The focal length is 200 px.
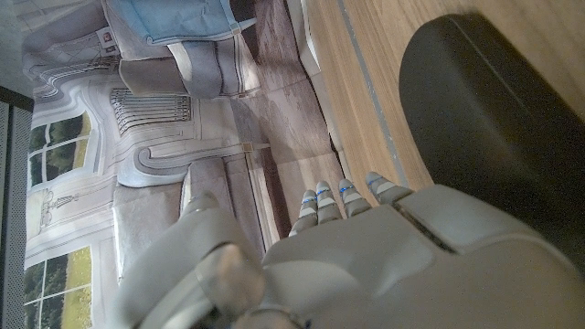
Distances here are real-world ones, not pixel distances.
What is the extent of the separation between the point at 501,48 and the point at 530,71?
1.7cm

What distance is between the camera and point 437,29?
0.119 meters

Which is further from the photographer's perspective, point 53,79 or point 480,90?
point 53,79

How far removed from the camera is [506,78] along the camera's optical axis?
0.097 m

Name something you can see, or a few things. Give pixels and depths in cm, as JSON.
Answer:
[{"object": "rounded black case", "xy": [494, 120], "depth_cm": 9.3}]

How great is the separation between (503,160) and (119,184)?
634mm

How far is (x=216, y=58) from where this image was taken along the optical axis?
0.603m

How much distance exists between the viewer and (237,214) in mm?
452

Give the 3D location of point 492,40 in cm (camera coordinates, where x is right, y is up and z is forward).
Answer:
(10.4, 6.5, 10.6)

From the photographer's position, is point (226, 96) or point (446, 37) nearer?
point (446, 37)

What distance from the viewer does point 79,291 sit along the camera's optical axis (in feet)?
1.438

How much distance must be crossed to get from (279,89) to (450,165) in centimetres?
55.5

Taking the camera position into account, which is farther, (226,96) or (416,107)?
(226,96)

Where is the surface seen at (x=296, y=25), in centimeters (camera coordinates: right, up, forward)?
(0.9, 40.1, 59.0)

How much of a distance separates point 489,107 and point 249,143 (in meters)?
0.474

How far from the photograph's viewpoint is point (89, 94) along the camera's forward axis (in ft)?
1.764

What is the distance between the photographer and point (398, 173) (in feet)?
0.886

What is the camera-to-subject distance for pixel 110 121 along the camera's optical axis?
1.725ft
